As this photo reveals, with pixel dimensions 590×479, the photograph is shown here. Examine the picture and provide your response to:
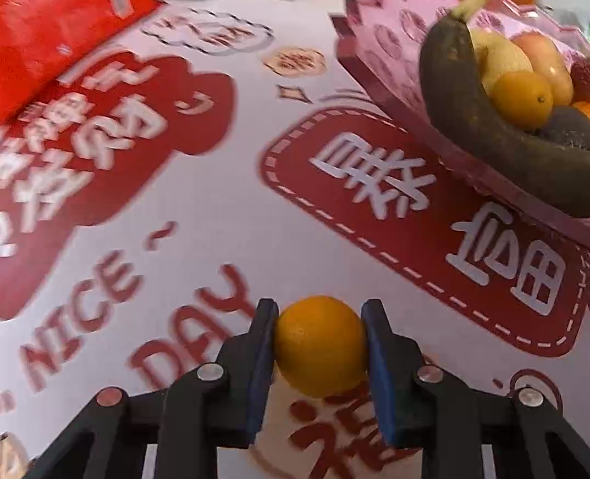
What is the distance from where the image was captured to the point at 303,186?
0.609 ft

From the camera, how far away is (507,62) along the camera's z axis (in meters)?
0.14

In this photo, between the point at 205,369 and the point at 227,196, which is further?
the point at 227,196

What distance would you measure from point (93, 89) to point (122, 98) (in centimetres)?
6.1

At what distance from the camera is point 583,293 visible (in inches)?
5.36

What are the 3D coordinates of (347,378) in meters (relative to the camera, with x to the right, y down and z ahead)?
(0.016, 0.045, 0.102)

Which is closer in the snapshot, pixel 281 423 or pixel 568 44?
pixel 281 423

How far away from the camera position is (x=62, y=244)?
0.18 m

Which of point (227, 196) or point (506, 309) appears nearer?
point (506, 309)

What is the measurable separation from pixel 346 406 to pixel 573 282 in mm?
142

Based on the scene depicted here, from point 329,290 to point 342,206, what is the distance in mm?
48

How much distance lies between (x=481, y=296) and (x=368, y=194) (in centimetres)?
8.1

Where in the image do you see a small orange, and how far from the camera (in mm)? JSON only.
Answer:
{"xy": [320, 345], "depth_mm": 99}

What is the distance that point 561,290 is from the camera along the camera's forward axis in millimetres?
139

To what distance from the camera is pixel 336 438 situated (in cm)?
11.8

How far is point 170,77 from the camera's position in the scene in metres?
0.26

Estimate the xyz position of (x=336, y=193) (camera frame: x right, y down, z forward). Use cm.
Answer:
(2.3, -2.5, 18.2)

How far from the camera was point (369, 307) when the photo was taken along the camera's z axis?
0.11 meters
